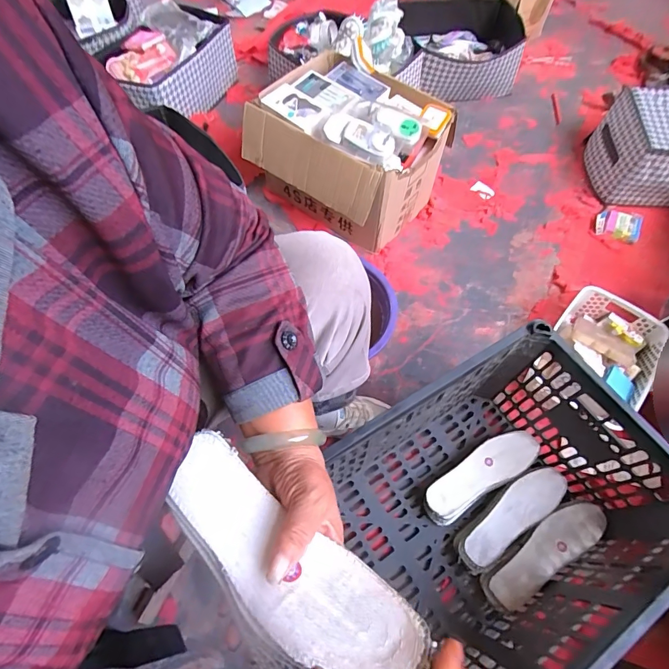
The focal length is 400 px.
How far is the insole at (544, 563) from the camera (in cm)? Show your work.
Edge pixels: (490, 602), (598, 506)
Physical size ~ 24.0 cm
Apparent size = sqrt((598 - 490)**2 + (602 - 506)**2) = 144 px
Distance = focal length * physical size / apparent size = 400 * 24.0 / 144 = 66.7 cm
